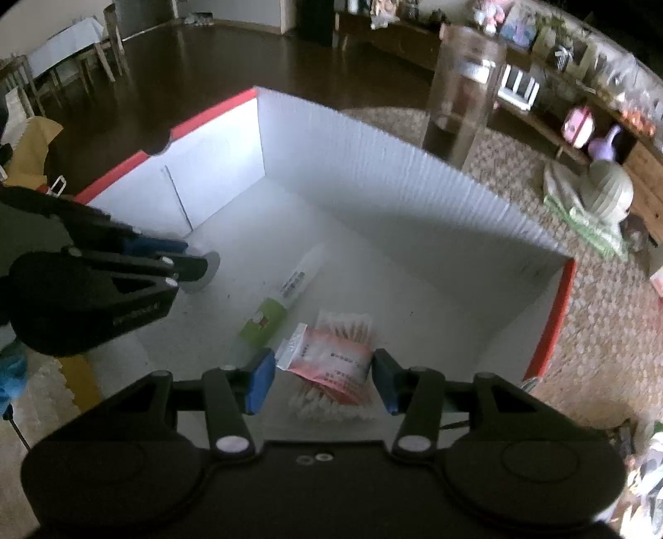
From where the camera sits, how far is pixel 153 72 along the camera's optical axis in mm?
1866

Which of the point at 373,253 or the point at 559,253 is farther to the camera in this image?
the point at 373,253

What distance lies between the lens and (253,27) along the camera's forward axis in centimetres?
227.2

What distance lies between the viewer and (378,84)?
5.016ft

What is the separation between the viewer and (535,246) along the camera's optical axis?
0.156 metres

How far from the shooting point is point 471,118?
24.6cm

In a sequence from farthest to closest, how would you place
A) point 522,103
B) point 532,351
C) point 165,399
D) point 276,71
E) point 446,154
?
point 276,71
point 522,103
point 446,154
point 532,351
point 165,399

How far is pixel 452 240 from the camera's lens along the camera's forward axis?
20.3 cm

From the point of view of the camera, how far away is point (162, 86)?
165.5 cm

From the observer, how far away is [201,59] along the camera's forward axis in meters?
1.902

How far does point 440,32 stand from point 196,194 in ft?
5.812

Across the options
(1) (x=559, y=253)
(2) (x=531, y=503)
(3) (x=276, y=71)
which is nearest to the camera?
(2) (x=531, y=503)

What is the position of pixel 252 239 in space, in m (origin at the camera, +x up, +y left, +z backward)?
(0.040, 0.065, -0.272)

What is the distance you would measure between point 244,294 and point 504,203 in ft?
0.656

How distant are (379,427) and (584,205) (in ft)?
1.311

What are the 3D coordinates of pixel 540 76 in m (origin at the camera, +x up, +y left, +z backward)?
(1.120, -1.165, -1.075)

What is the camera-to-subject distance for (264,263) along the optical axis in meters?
0.259

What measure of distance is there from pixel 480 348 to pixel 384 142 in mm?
171

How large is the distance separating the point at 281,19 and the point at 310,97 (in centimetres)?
150.5

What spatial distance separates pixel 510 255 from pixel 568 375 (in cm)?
15.0

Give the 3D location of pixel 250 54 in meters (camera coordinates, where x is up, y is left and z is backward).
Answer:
(1.796, 0.583, -1.882)

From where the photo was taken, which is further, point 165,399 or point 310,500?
point 165,399

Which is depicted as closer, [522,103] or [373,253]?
[373,253]
